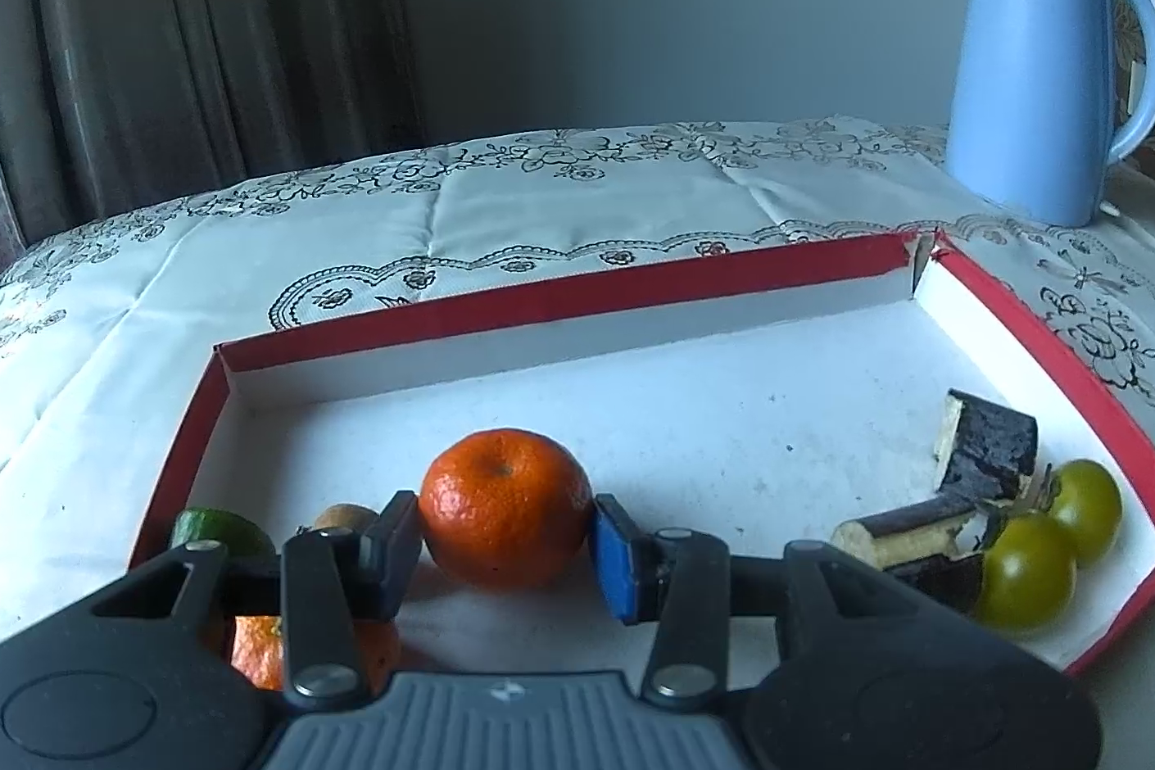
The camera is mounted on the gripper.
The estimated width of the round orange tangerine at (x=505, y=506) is 0.040 m.
